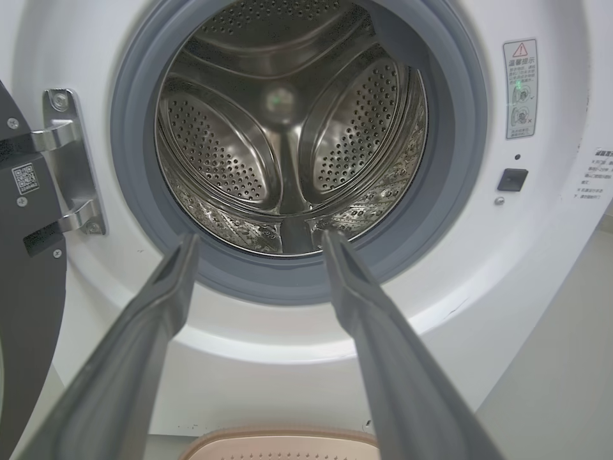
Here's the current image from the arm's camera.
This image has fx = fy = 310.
The photo places the surface at (291, 437) at a depth of 42 cm.
Along the camera's viewing axis, the surface at (249, 203) is 72 cm out.
Relative to the camera, the surface at (611, 396) sits at a depth of 67 cm.
The surface at (607, 254) lies at roughly 114 cm from the camera.
Seen from the camera, the surface at (424, 187) lies further off than the surface at (84, 94) by about 11 cm.
Measured from the camera, the surface at (131, 165) is 27 cm away.
